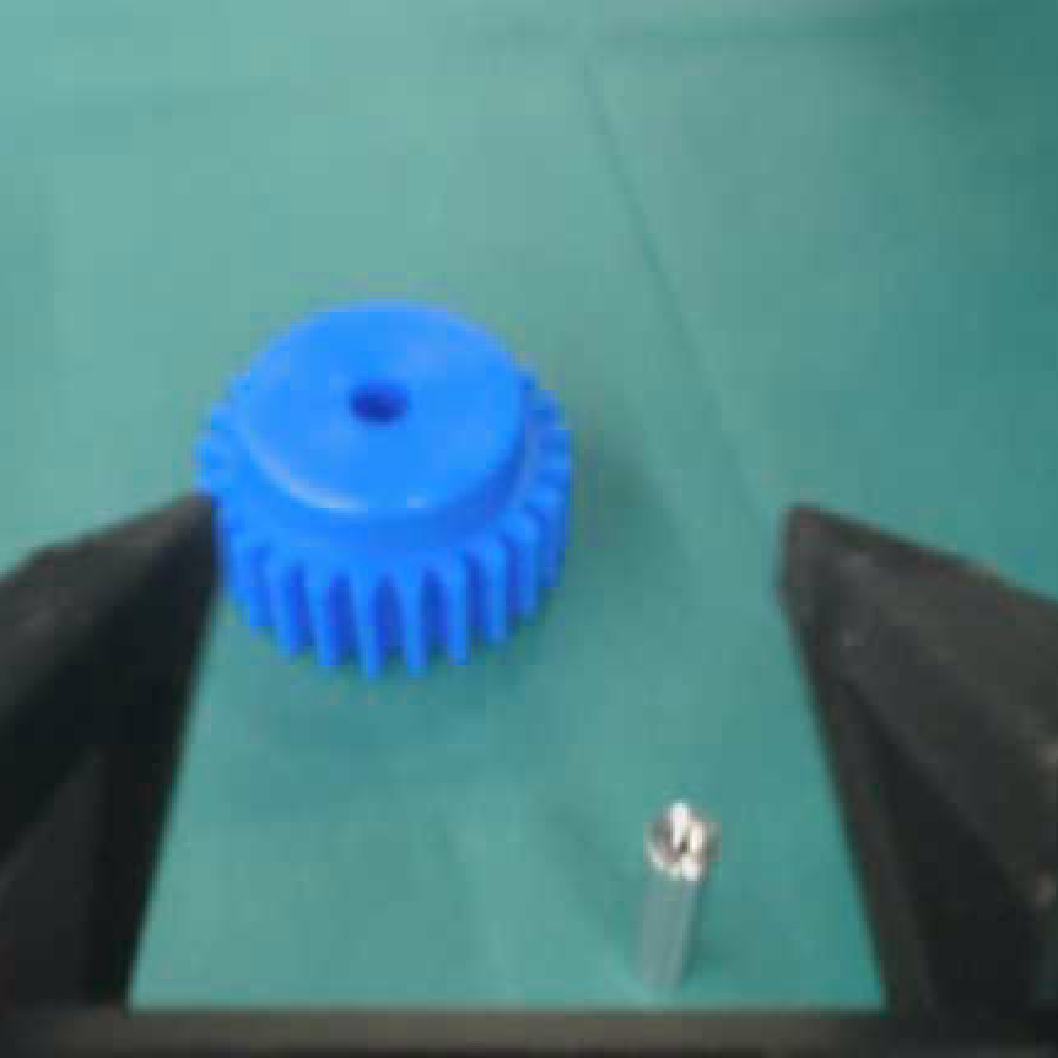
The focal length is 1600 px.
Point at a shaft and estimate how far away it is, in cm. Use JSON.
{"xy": [676, 887], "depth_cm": 26.7}
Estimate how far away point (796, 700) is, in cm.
33.1
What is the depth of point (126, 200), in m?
0.44
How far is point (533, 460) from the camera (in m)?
0.34
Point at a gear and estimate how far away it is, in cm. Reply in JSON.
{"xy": [381, 479], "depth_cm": 31.3}
